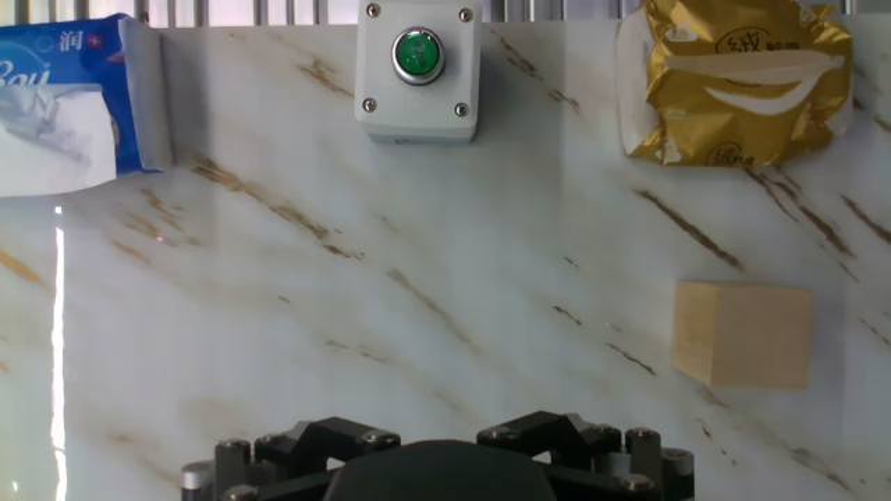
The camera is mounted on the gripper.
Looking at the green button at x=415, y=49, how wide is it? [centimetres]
2.3 cm.
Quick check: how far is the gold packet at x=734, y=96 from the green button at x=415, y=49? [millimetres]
190 mm.
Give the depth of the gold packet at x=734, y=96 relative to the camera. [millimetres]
372 mm.
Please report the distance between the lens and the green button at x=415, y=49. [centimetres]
33.9 cm.
